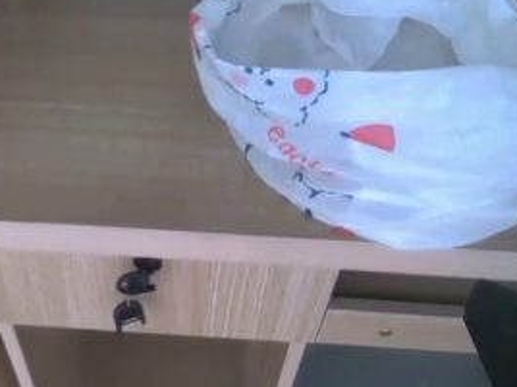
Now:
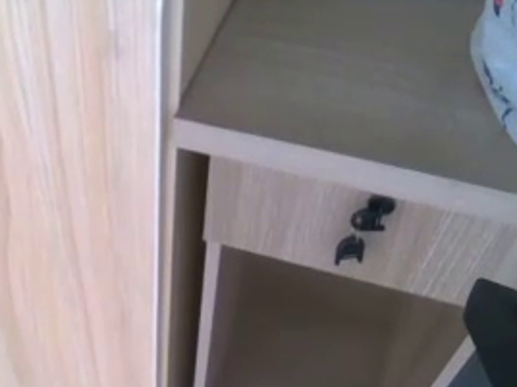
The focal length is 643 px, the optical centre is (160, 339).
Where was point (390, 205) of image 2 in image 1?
[156, 263]
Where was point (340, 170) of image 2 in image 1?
[88, 240]
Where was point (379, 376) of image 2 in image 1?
out of view
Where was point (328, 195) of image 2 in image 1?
[91, 263]
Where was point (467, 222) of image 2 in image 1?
[236, 266]
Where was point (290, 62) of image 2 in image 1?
[24, 124]
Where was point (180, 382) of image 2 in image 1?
out of view
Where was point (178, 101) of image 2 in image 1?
out of view
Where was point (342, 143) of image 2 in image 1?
[83, 211]
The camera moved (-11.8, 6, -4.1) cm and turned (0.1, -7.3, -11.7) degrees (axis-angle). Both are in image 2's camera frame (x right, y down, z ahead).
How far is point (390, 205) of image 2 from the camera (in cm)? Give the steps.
Same point in image 1: (156, 263)
Lens distortion: small
With the camera's turn undone = (156, 263) rotated by (-0.1, 7.3, 11.7) degrees = (253, 273)
Shift in x = 253 - 390 = -137 px
Pixels from centre = 253 - 160 = 93 px
Depth = (focal length × move right - pixels from centre × move ahead) / shift = (643 × (-11.8) - 93 × (-4.1)) / (-137) = (-7587.4 - (-381.3)) / (-137) = -7206.1 / (-137) = 52.6 cm
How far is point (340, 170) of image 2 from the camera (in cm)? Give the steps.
Same point in image 1: (88, 240)
Lens distortion: small
With the camera's turn undone = (88, 240) rotated by (-0.1, 7.3, 11.7) degrees = (191, 237)
Shift in x = 191 - 340 = -149 px
Pixels from centre = 191 - 160 = 31 px
Depth = (focal length × move right - pixels from centre × move ahead) / shift = (643 × (-11.8) - 31 × (-4.1)) / (-149) = (-7587.4 - (-127.1)) / (-149) = -7460.3 / (-149) = 50.1 cm
